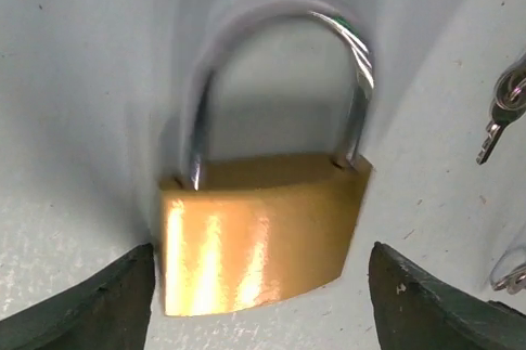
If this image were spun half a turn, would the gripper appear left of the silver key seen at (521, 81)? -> no
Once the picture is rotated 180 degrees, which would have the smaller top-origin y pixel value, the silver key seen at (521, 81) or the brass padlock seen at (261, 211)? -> the brass padlock
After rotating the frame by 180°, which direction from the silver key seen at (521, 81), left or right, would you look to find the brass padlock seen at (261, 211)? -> right
